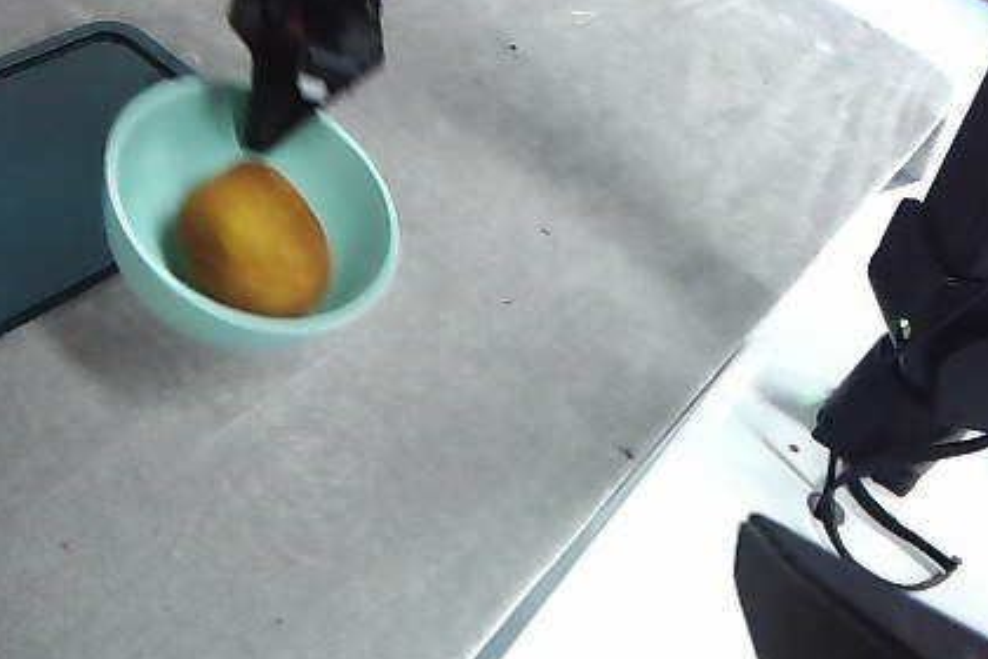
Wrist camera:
Given the gripper's current pointing direction, how far ahead of the fingertips is the yellow-brown fruit at (x=252, y=241) (centimetres)? Digits only.
34.9
can u tell if the yellow-brown fruit at (x=252, y=241) is left or right of gripper
left
